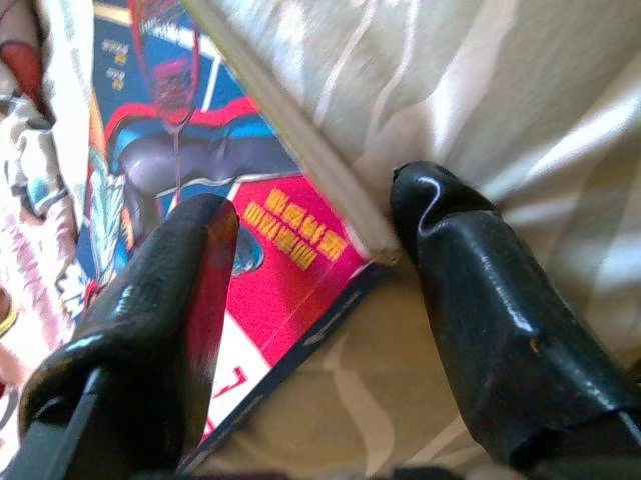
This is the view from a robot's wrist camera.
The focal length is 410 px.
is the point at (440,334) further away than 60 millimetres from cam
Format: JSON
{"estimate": true}

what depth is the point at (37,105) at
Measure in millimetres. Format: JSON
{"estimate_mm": 369}

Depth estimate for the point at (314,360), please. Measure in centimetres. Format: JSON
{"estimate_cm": 12.0}

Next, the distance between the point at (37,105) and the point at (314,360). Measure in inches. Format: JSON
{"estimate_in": 15.5}

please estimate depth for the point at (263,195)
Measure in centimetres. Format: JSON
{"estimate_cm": 11.3}

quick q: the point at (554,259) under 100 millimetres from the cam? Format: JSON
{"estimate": true}

